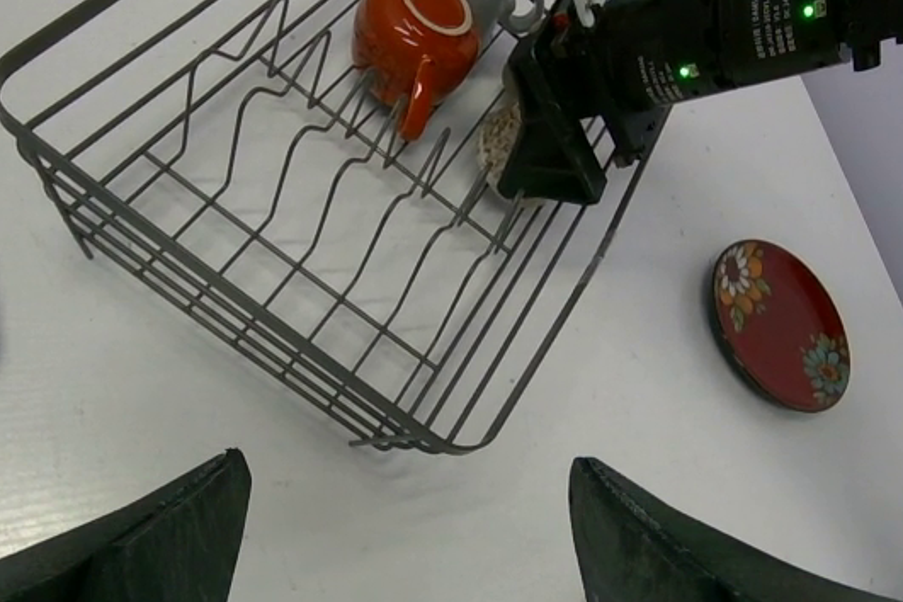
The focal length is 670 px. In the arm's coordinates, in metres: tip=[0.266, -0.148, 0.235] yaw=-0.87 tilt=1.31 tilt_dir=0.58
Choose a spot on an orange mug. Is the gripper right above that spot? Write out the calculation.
Orange mug: pixel (419, 36)
Where the gripper would land: (233, 579)
Offset right in the image ≈ 0.054 m
Offset up in the image ≈ 0.317 m
Image right, in the arm's axes = (cos(yaw), sin(yaw)) = (cos(-0.87), sin(-0.87)) = (0.645, -0.764)
Image up, in the arm's axes = (-sin(yaw), cos(yaw)) = (0.764, 0.645)
Move = offset right × image right + offset up × image up = 0.054 × (0.645, -0.764) + 0.317 × (0.764, 0.645) = (0.277, 0.163) m
Goal = tip + move = (0.266, -0.148) + (0.277, 0.163) = (0.543, 0.015) m
Length of the move = √(0.277² + 0.163²) = 0.321 m
Lined up (within 0.02 m)? 0.321 ≥ 0.02, so no
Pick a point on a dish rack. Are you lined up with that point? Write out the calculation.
Dish rack: pixel (218, 153)
Where the gripper would land: (233, 579)
Offset right in the image ≈ -0.045 m
Offset up in the image ≈ 0.250 m
Image right, in the arm's axes = (cos(yaw), sin(yaw)) = (cos(-0.87), sin(-0.87)) = (0.645, -0.764)
Image up, in the arm's axes = (-sin(yaw), cos(yaw)) = (0.764, 0.645)
Move = offset right × image right + offset up × image up = -0.045 × (0.645, -0.764) + 0.250 × (0.764, 0.645) = (0.162, 0.196) m
Goal = tip + move = (0.266, -0.148) + (0.162, 0.196) = (0.428, 0.048) m
Length of the move = √(0.162² + 0.196²) = 0.254 m
Lined up (within 0.02 m)? 0.254 ≥ 0.02, so no
